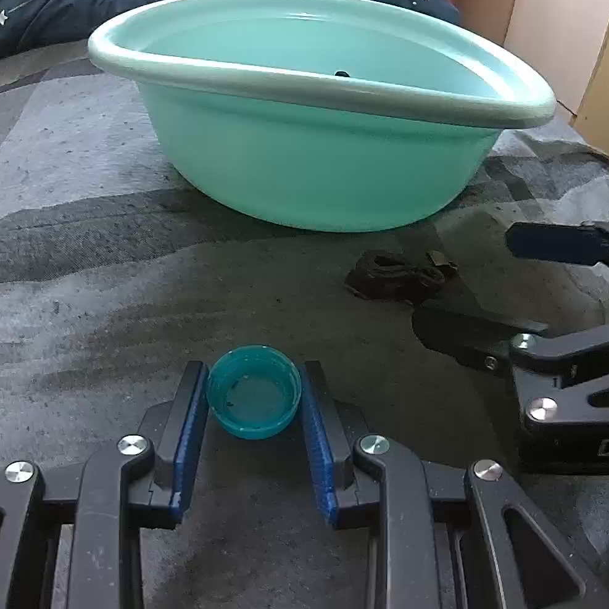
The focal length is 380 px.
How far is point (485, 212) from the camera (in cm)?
20.6
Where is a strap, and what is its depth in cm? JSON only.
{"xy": [399, 275], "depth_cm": 15.2}
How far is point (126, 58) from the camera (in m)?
0.119
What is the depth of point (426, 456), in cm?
11.5
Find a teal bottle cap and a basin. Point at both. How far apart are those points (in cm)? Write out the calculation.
Teal bottle cap: pixel (254, 392), depth ≈ 12.1 cm
Basin: pixel (319, 170), depth ≈ 14.6 cm
Difference in the image plane ≈ 8.5 cm
Depth difference = 14.6 - 12.1 = 2.5 cm
Total distance = sqrt(difference in the image plane^2 + depth difference^2) = sqrt(8.5^2 + 2.5^2) = 8.9 cm
